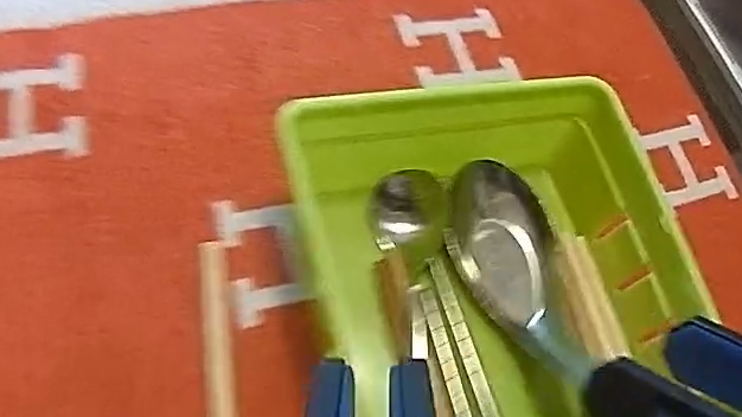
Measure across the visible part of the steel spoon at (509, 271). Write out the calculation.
Real span ~ 7.1 cm
Edges: (476, 161), (537, 359)
Span in pixels = sqrt((537 - 476)**2 + (359 - 161)**2) = 207 px
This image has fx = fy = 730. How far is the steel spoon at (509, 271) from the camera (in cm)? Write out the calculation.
Depth = focal length * real span / span in pixels = 730 * 7.1 / 207 = 25.0 cm
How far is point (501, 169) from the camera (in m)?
0.256
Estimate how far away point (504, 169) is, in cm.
25.8
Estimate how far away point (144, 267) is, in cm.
22.1
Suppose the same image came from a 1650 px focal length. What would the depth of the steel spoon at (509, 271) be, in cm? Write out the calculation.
Depth = focal length * real span / span in pixels = 1650 * 7.1 / 207 = 56.6 cm
